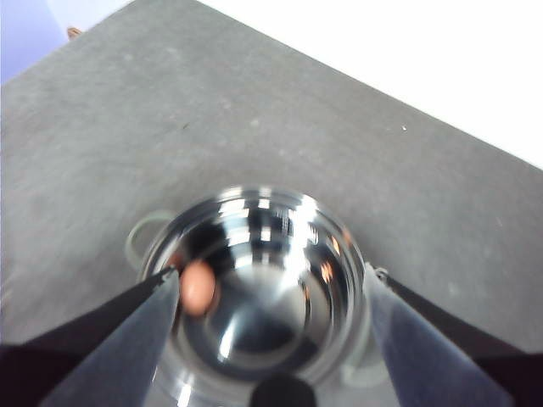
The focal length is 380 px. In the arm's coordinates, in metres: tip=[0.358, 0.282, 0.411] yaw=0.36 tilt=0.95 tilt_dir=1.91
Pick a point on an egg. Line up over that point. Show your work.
Egg: at (197, 280)
Where the gripper would land: (267, 387)
Gap right in the picture ≈ -0.079 m
Gap up in the picture ≈ 0.106 m
Picture right, in the arm's axes = (cos(yaw), sin(yaw)) = (cos(0.36), sin(0.36)) = (0.936, 0.352)
Picture up, in the arm's axes = (-sin(yaw), cos(yaw)) = (-0.352, 0.936)
Move = gap right × picture right + gap up × picture up = -0.079 × (0.936, 0.352) + 0.106 × (-0.352, 0.936) = (-0.111, 0.071) m
Target = tip + move = (0.358, 0.282) + (-0.111, 0.071) = (0.247, 0.353) m
Length of the move = √((-0.111)² + 0.071²) = 0.132 m
Lined up already (within 0.02 m)? 0.132 ≥ 0.02, so no
